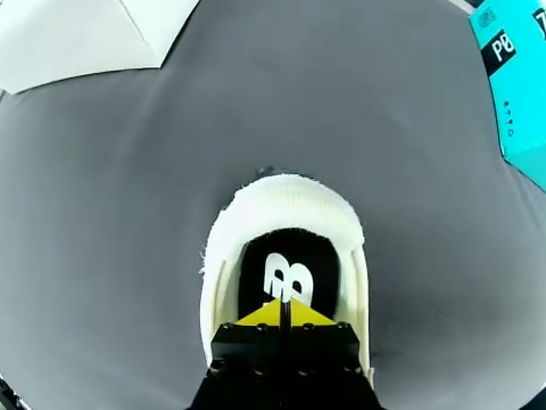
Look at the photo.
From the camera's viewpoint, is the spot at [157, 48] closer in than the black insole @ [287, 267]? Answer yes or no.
No

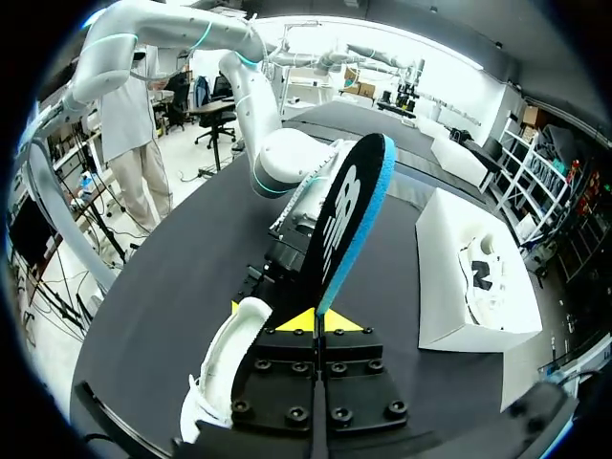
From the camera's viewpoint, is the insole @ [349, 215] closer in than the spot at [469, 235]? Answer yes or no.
Yes

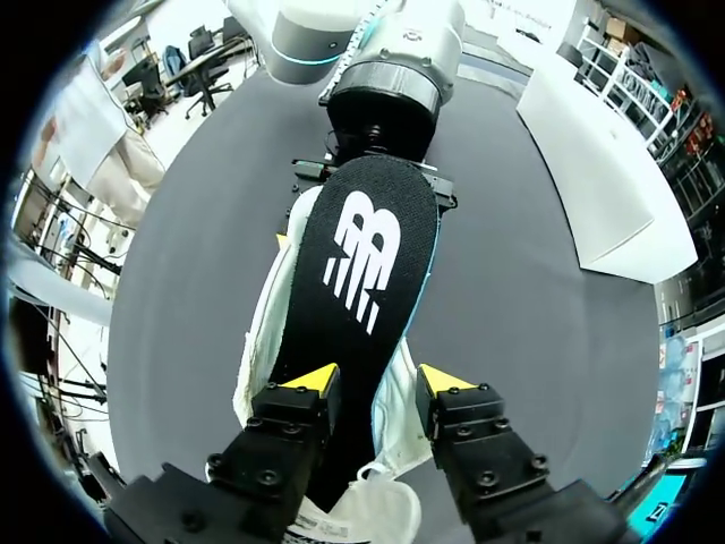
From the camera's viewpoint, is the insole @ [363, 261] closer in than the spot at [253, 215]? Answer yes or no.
Yes

